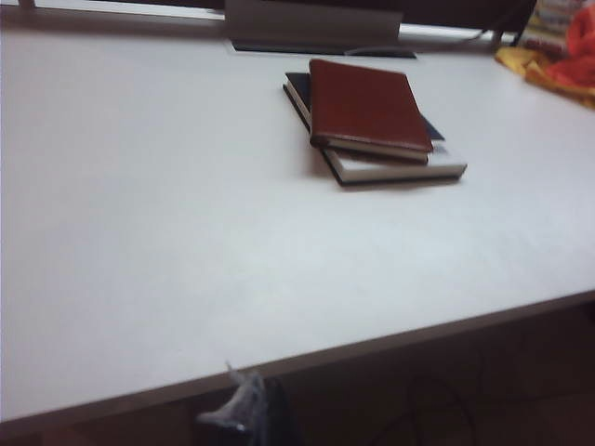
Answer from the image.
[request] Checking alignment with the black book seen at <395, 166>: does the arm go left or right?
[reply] right
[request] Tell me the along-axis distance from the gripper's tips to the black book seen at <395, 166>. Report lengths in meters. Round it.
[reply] 0.41 meters
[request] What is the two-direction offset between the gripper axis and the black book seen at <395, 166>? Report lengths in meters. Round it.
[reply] right by 0.11 meters, then down by 0.11 meters
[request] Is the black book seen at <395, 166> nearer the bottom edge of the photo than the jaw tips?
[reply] no
